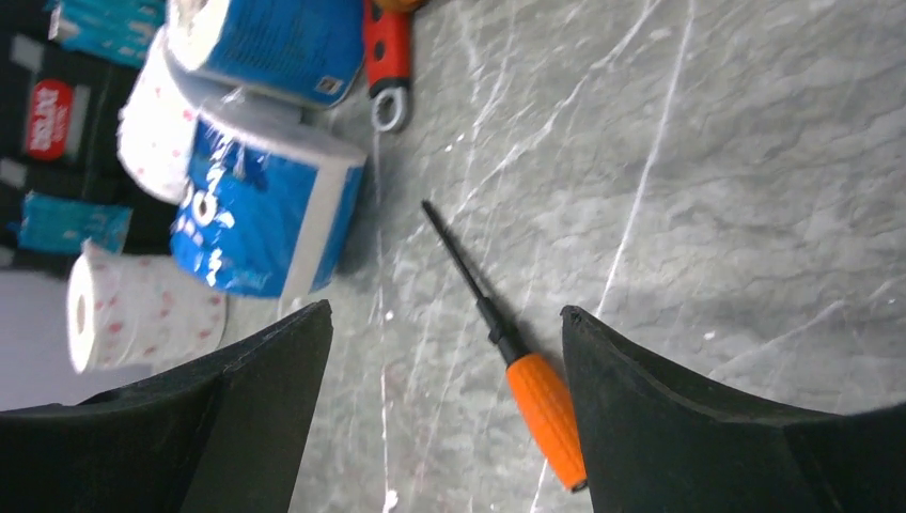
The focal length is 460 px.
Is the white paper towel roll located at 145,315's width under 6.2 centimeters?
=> No
